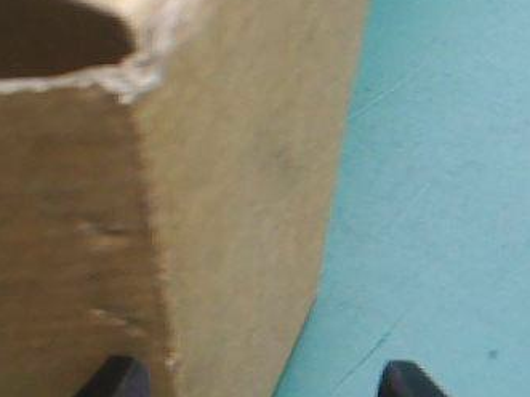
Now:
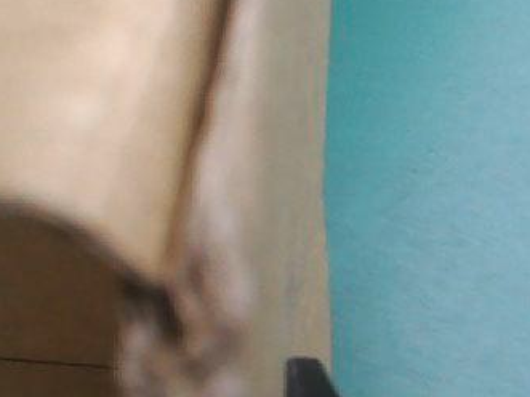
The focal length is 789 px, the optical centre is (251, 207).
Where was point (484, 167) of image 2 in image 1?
[421, 90]
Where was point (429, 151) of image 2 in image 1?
[381, 74]
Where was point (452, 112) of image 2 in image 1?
[401, 49]
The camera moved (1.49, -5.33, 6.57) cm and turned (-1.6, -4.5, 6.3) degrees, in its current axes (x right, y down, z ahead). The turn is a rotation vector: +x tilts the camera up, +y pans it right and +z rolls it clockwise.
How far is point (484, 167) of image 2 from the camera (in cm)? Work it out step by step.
Same point in image 1: (421, 90)
Lens distortion: small
Corrected for the turn = (421, 90) rotated by (1.6, 4.5, -6.3) degrees = (472, 43)
Disparity in y = 43 − 167 = -124 px
Pixels from centre = 43 − 207 = -164 px
Depth = (focal length × move down − pixels from centre × move ahead) ÷ disparity = (789 × (-5.33) − (-164) × 6.57) ÷ (-124) = (-4205.37 − (-1077.48)) ÷ (-124) = -3127.89 ÷ (-124) = 25.2 cm
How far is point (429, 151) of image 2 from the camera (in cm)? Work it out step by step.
Same point in image 1: (381, 74)
Lens distortion: small
Corrected for the turn = (381, 74) rotated by (1.6, 4.5, -6.3) degrees = (429, 32)
Disparity in y = 32 − 151 = -119 px
Pixels from centre = 32 − 207 = -175 px
Depth = (focal length × move down − pixels from centre × move ahead) ÷ disparity = (789 × (-5.33) − (-175) × 6.57) ÷ (-119) = (-4205.37 − (-1149.75)) ÷ (-119) = -3055.62 ÷ (-119) = 25.7 cm
